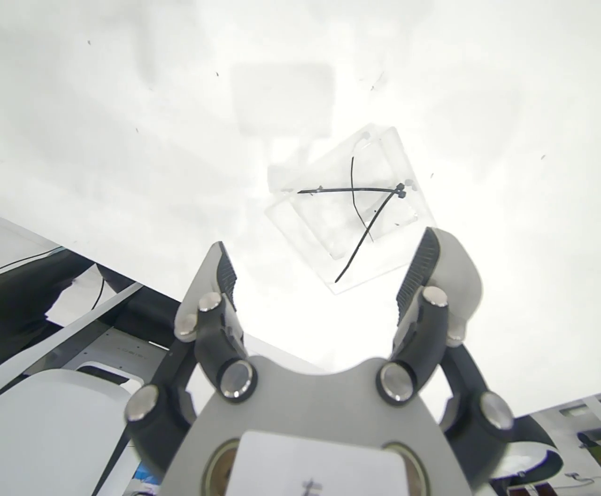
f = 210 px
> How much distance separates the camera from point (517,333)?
Roughly 24.9 cm.
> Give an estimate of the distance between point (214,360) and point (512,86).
Roughly 21.5 cm.
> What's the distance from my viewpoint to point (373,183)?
Roughly 16.7 cm.
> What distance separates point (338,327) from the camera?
Roughly 25.7 cm.
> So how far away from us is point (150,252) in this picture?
Roughly 21.0 cm.
